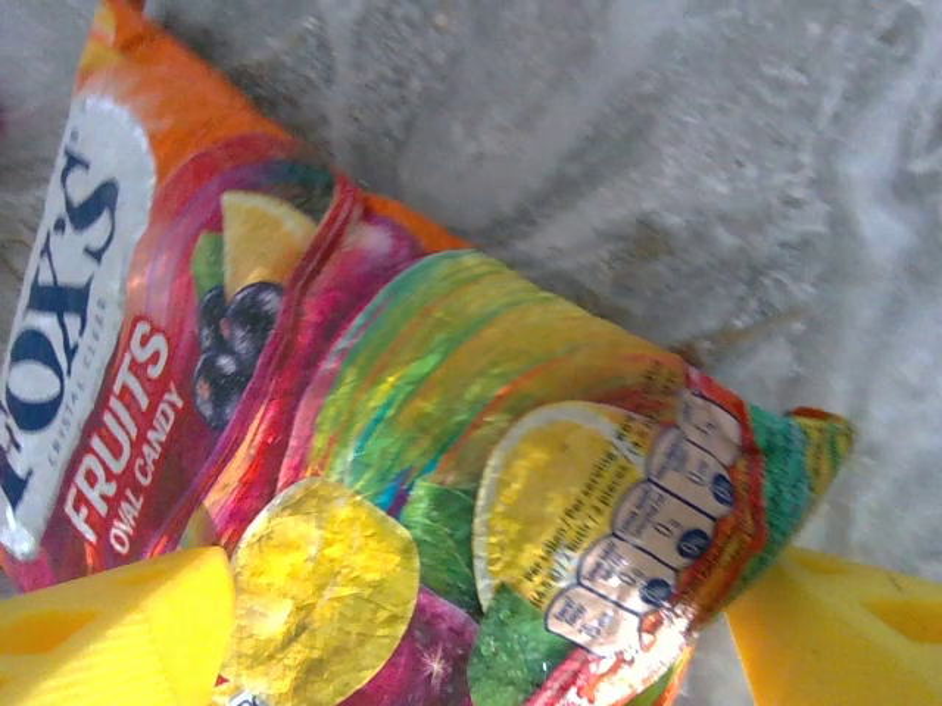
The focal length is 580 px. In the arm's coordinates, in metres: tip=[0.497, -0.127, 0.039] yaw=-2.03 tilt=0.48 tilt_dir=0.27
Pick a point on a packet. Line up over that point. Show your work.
Packet: pixel (473, 496)
Going straight down, the gripper lands at: (479, 571)
Error right in the picture ≈ 0.005 m
Error up in the picture ≈ 0.018 m
Picture right, in the arm's axes = (cos(yaw), sin(yaw)) = (cos(-2.03), sin(-2.03)) = (-0.443, -0.896)
Picture up, in the arm's axes = (-sin(yaw), cos(yaw)) = (0.896, -0.443)
Move = error right × picture right + error up × picture up = 0.005 × (-0.443, -0.896) + 0.018 × (0.896, -0.443) = (0.014, -0.012) m
Goal = tip + move = (0.497, -0.127) + (0.014, -0.012) = (0.511, -0.139) m
Length of the move = √(0.014² + (-0.012)²) = 0.018 m
Already lined up (within 0.02 m)? 0.018 < 0.02, so yes
